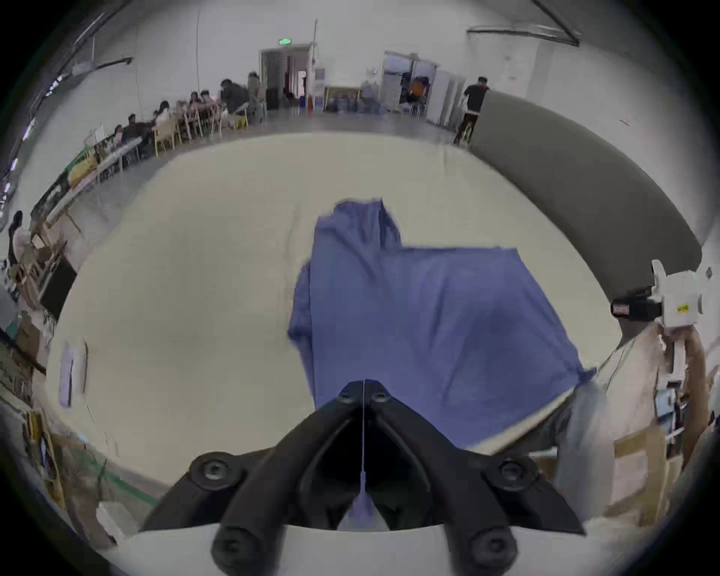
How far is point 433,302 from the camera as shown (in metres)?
0.339

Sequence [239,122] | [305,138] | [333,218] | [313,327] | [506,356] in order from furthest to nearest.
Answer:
[239,122], [305,138], [333,218], [313,327], [506,356]

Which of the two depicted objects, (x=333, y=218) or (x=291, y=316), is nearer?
(x=291, y=316)

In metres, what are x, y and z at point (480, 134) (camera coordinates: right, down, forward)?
(0.768, -0.992, 0.990)

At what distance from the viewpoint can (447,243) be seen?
0.473 metres

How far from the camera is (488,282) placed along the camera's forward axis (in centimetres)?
38.1

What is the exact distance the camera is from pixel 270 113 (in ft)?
14.369

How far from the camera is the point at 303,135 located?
969 mm

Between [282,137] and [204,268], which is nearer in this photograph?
[204,268]

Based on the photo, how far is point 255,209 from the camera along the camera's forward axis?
1.610 ft

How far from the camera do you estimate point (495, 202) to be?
673mm

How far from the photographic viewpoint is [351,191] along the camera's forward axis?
576mm

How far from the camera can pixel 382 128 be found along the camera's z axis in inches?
137.82

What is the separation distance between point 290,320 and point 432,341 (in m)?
0.213

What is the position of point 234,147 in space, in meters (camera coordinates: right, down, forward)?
(-0.694, -0.780, 0.872)

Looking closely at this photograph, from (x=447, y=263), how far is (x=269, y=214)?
42.9cm

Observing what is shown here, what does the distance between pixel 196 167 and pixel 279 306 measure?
0.959m

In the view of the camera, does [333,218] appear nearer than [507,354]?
No

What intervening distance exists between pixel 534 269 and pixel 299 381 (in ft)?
2.061

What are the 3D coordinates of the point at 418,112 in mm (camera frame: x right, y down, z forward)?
(2008, -6069, 5523)

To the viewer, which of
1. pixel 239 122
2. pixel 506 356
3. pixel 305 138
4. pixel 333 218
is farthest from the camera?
pixel 239 122

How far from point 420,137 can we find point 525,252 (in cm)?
410.5

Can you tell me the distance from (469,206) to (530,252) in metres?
0.246
